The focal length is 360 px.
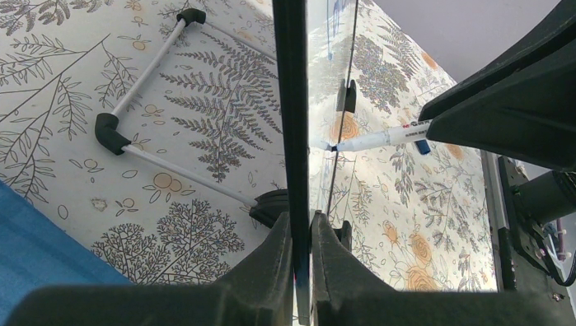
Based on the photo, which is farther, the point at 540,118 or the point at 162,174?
the point at 162,174

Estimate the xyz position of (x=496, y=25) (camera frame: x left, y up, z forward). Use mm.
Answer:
(-389, 256, 642)

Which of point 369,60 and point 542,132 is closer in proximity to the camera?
point 542,132

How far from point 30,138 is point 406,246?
11.03 inches

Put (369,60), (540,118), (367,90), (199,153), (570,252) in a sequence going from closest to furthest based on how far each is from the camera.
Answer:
(540,118) → (199,153) → (367,90) → (369,60) → (570,252)

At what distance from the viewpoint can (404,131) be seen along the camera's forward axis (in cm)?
19.7

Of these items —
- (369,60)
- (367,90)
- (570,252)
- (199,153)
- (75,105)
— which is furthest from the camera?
(570,252)

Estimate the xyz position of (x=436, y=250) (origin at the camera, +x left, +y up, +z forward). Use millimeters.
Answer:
(-143, -84, 329)

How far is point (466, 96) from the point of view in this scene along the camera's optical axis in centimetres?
19.1

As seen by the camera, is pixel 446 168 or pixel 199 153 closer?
pixel 199 153

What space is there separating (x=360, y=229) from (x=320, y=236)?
0.187m

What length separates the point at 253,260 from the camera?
9.3cm

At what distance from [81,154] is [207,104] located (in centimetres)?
9.6

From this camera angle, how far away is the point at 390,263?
28.3 cm

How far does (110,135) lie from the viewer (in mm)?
203

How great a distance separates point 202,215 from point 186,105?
0.278 ft

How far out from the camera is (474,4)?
634 millimetres

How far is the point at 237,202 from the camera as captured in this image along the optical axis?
0.234 m

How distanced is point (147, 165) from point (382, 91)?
0.330 metres

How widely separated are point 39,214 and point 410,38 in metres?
0.646

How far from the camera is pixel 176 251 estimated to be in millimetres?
195

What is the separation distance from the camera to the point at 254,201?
0.774ft

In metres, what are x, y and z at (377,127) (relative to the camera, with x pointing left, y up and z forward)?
(-0.102, 0.040, 0.397)
